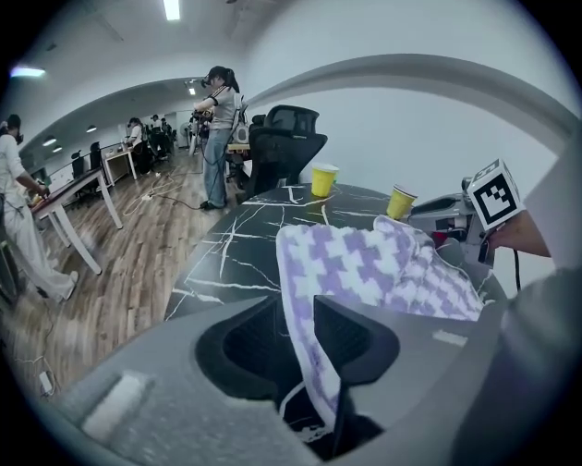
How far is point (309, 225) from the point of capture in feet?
0.89

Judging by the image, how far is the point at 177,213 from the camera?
1.43m

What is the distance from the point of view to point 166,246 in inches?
40.67

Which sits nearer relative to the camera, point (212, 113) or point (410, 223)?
point (410, 223)

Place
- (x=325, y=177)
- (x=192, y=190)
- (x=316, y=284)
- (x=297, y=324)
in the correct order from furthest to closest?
1. (x=192, y=190)
2. (x=325, y=177)
3. (x=316, y=284)
4. (x=297, y=324)

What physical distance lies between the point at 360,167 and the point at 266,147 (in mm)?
702

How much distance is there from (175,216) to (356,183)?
6.367 ft

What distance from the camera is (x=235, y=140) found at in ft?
3.91

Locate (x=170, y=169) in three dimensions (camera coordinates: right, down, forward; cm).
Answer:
(-311.8, -161.0, 272.7)

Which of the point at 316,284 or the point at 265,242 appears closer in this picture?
the point at 316,284

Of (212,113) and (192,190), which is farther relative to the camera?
(192,190)

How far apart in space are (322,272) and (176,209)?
2.04 m

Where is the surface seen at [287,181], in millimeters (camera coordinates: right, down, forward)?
(-25, -401, 1043)

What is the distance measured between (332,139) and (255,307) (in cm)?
135.7

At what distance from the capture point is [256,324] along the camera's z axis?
3.21 inches

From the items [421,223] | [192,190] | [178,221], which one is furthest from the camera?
[192,190]

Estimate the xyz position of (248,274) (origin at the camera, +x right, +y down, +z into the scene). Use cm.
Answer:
(-5.4, 5.3, 17.2)

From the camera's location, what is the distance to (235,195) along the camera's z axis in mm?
1885

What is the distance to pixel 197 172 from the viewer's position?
8.604 feet

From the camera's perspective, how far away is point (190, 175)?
2472mm

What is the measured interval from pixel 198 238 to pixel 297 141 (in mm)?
1179

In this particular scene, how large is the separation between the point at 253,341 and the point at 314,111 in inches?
37.81

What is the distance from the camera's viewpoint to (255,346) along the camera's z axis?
0.265 ft
